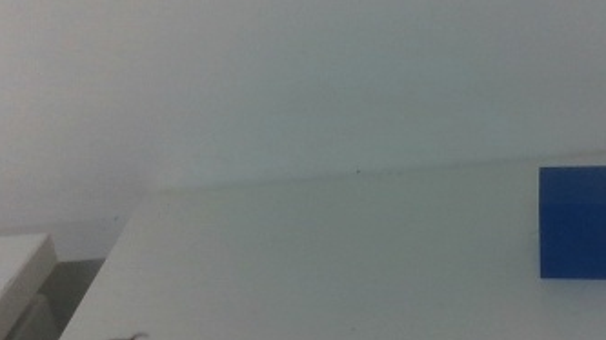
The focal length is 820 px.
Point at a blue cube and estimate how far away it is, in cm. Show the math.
Position in the image: (586, 215)
Edge pixels: (585, 168), (585, 279)
Apparent size = 279 - 168 = 111 px
Real size ~ 6.8 cm
Distance from the camera = focal length * real size / apparent size = 820 * 6.8 / 111 = 50.2 cm
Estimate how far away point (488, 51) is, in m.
0.622
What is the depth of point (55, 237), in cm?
69.7
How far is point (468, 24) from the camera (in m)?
0.614
